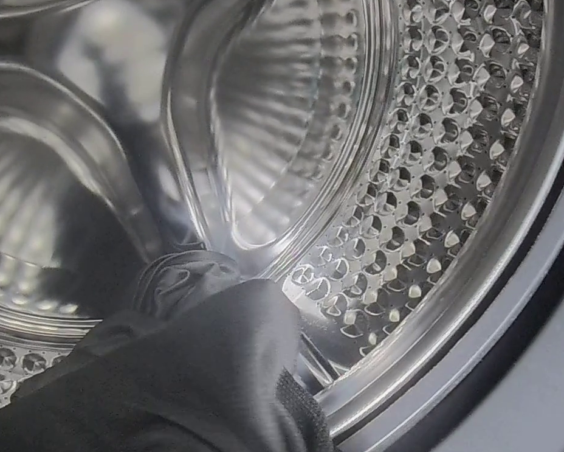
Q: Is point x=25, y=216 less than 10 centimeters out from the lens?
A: no
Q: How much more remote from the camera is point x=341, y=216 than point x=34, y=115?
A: about 14.4 centimeters
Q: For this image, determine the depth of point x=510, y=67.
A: about 19.6 centimeters
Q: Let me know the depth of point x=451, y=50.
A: about 24.0 centimeters
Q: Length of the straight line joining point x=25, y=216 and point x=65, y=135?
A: about 7.3 centimeters
